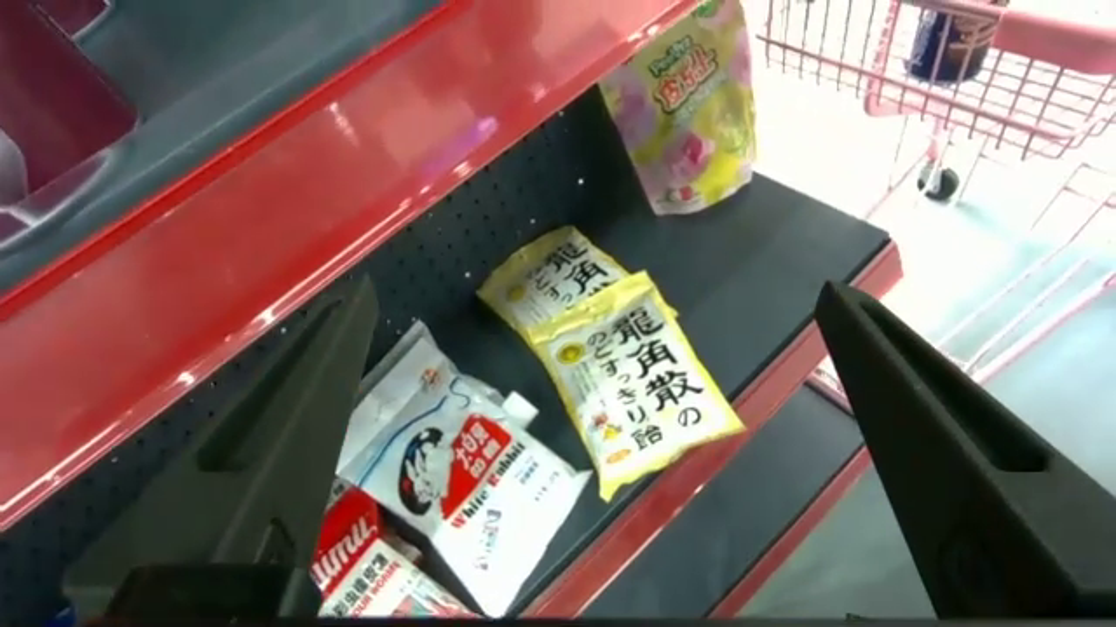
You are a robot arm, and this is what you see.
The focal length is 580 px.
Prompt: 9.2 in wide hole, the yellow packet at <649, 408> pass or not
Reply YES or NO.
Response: YES

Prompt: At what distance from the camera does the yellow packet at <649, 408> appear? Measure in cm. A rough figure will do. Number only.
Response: 50

